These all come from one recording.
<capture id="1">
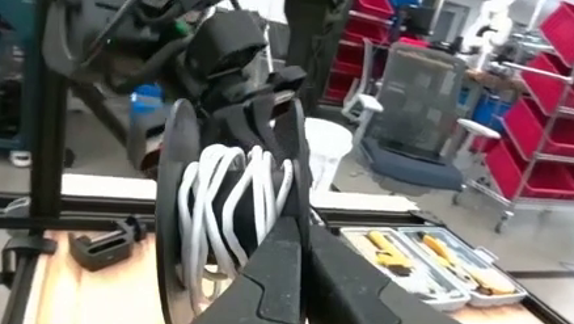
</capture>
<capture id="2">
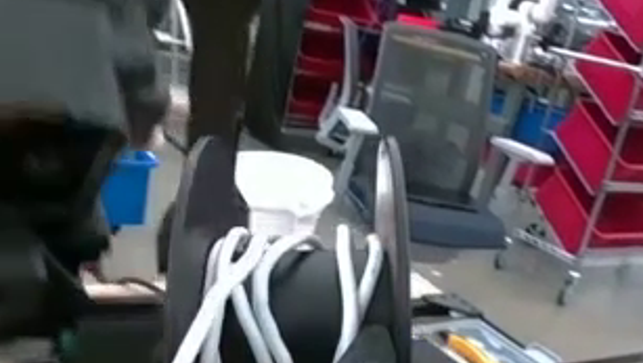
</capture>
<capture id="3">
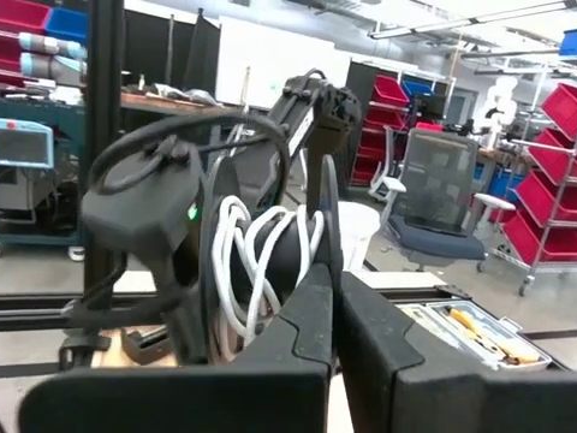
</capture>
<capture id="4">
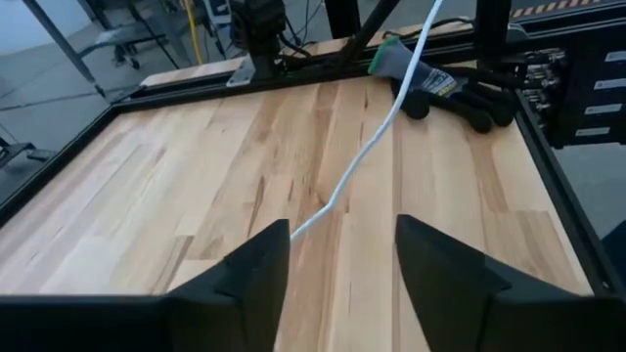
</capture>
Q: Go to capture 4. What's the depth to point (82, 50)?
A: approx. 120.2in
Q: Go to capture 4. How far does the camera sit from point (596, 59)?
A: approx. 17.3in
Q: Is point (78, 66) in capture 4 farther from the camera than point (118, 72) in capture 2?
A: yep
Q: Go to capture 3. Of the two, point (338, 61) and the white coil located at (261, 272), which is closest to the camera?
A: the white coil located at (261, 272)
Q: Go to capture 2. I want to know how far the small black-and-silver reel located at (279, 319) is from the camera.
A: approx. 4.7in
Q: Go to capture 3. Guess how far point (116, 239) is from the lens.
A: approx. 8.8in
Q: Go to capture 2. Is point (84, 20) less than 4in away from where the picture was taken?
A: nope
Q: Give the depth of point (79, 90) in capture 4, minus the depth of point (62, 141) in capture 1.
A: 106.4in
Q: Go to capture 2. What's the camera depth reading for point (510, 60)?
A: approx. 138.8in
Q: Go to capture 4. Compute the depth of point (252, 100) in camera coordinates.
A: approx. 22.4in
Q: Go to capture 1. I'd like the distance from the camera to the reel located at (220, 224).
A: approx. 4.5in
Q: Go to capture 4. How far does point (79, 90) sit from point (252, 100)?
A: approx. 142.8in
